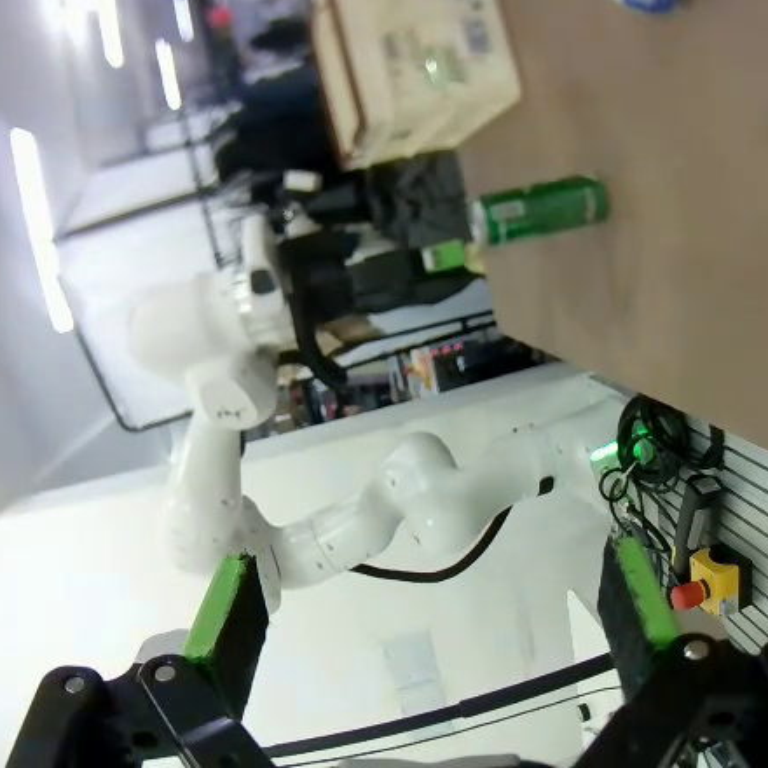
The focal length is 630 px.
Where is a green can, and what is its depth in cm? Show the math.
Pixel: (573, 201)
Opposite edges: (533, 185), (544, 234)
Size in the image = sqrt((544 - 533)**2 + (234 - 185)**2) = 50 px
Real size ~ 4.9 cm
Distance from the camera = focal length * real size / size in the image = 630 * 4.9 / 50 = 61.7 cm
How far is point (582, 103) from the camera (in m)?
0.584
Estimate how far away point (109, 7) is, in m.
2.062
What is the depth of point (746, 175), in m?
0.378
